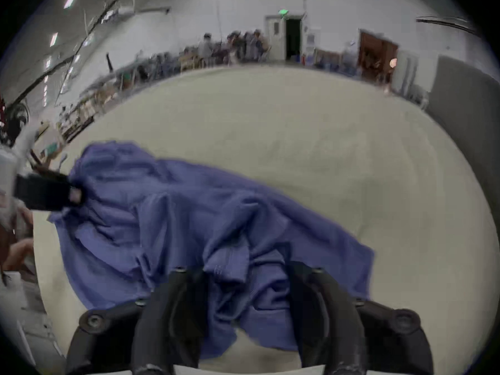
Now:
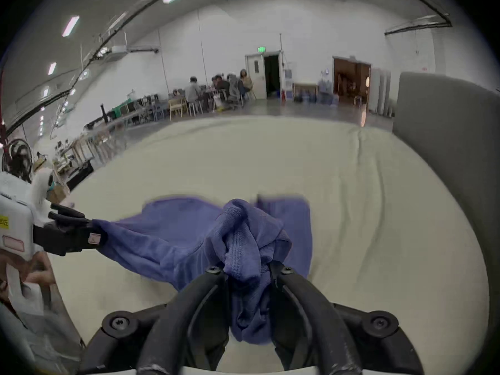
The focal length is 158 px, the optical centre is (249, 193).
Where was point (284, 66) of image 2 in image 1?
[306, 31]
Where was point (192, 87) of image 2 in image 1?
[205, 45]
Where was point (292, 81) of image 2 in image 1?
[314, 47]
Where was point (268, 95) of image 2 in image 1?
[287, 57]
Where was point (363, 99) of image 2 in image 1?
[387, 77]
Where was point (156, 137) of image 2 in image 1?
[166, 81]
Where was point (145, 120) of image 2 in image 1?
[154, 78]
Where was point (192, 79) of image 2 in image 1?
[206, 36]
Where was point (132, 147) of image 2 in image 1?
[138, 92]
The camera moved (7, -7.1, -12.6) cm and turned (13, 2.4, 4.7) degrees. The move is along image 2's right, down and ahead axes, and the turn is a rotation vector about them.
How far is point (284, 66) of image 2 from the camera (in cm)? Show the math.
Same point in image 1: (306, 31)
Lens distortion: too large to triangulate
Depth by eye ≈ 495.2 cm
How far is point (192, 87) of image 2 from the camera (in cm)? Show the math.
Same point in image 1: (205, 45)
Lens distortion: too large to triangulate
Depth by eye ≈ 387.0 cm
